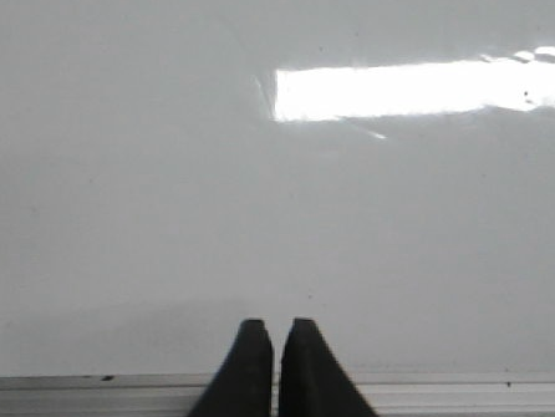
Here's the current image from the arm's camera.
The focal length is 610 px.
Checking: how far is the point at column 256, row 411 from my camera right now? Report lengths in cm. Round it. 8 cm
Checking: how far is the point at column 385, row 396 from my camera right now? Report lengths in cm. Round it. 14 cm
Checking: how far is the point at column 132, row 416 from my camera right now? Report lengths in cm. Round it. 14 cm
